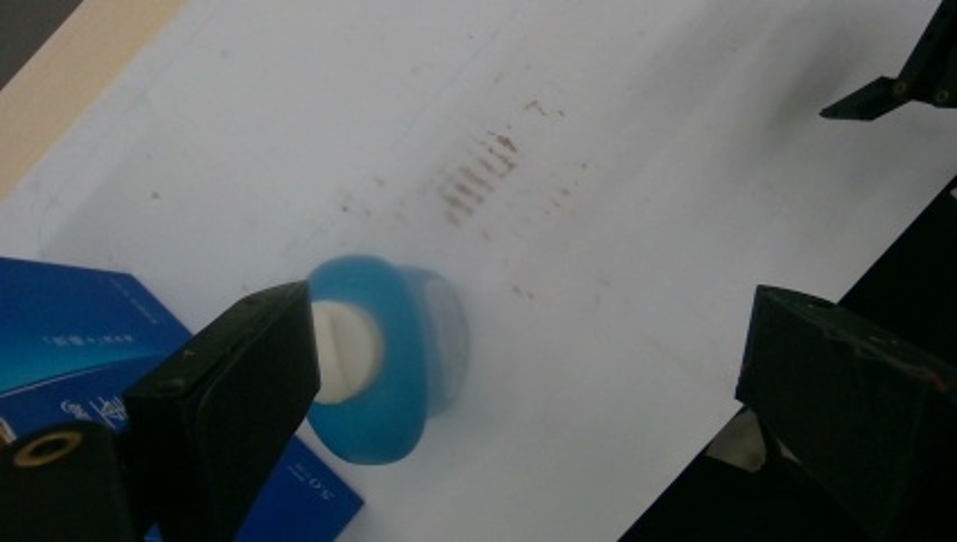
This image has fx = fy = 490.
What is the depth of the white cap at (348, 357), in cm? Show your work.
Physical span ≈ 3.0 cm
Edge pixels: (346, 304), (351, 396)
Span in the image = √((351 - 346)² + (396 - 304)²) = 92 px
Depth = focal length × physical span / span in the image = 490 × 3.0 / 92 = 16.0 cm
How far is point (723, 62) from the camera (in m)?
0.341
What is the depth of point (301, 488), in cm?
30.2
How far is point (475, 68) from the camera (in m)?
0.355
